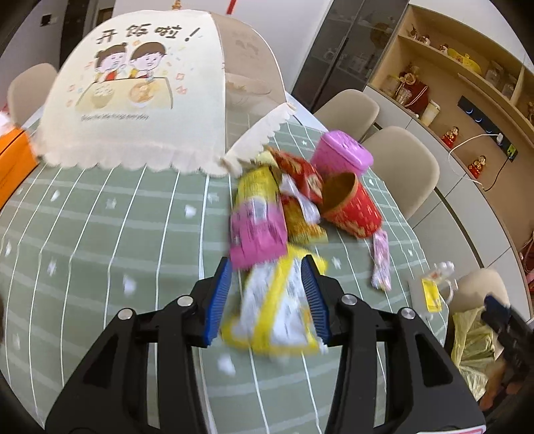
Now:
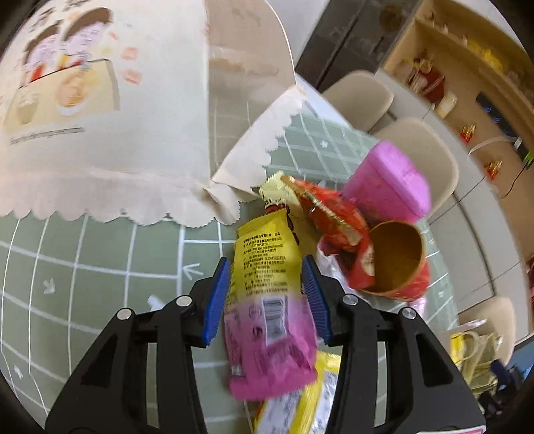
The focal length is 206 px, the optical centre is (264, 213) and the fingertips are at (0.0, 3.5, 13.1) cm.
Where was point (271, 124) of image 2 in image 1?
[265, 128]
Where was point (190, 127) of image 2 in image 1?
[215, 122]
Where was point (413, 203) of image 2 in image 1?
[352, 159]
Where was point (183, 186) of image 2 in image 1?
[208, 156]
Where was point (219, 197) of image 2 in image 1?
[231, 162]
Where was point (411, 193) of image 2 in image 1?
[349, 153]
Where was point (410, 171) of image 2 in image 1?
[351, 143]
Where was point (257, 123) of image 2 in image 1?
[254, 127]
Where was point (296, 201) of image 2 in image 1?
[275, 163]
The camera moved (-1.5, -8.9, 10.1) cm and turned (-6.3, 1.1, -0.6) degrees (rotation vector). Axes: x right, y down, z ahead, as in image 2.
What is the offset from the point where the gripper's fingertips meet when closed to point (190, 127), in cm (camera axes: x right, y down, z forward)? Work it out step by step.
In image 1: (215, 122)
Lens distortion: too large to triangulate
Depth: about 14.5 cm
Right of the camera: about -5.9 cm
Down from the camera: about -6.9 cm
Offset = (right, down, depth) - fingertips = (-5.9, -6.9, 14.5) - (0.0, 3.5, 13.1) = (-5.9, -10.4, 1.4) cm
Between the fingers? no
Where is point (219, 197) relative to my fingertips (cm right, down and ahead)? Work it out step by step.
In image 1: (231, 162)
Lens distortion: small
Without the rotation = (231, 162) rotated by (6.3, -1.1, 0.6) degrees = (226, 137)
Parallax in y = 137 - 197 = -60 px
Pixels from centre = 137 - 213 = -76 px
Depth = (focal length * move down - pixels from centre * move ahead) / parallax = (206 * (-8.9) - (-76) * 10.1) / (-60) = (-1833.4 - (-767.6)) / (-60) = -1065.8 / (-60) = 17.8 cm
Right of the camera = (x - centre x) * depth / focal length = (219 - 264) * 17.8 / 206 = -3.9 cm
Down from the camera = (y - centre y) * depth / focal length = (197 - 213) * 17.8 / 206 = -1.4 cm
Offset = (right, down, depth) - fingertips = (-3.9, -1.4, 17.8) - (0.0, 3.5, 13.1) = (-3.9, -4.9, 4.7) cm
Between the fingers? no
